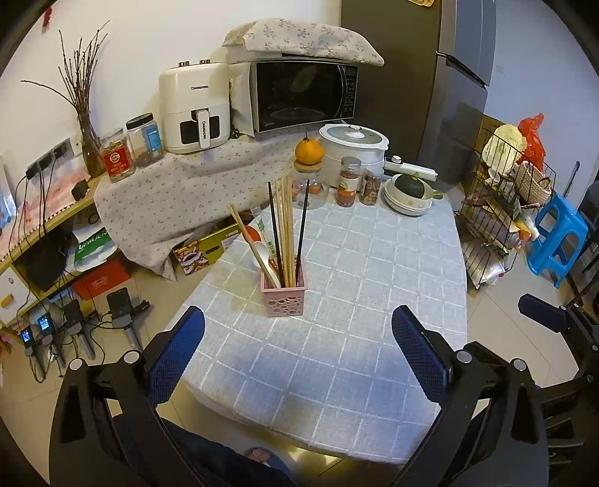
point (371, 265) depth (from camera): 54.1 centimetres
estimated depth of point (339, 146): 64.8 centimetres
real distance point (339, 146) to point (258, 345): 58.1 centimetres
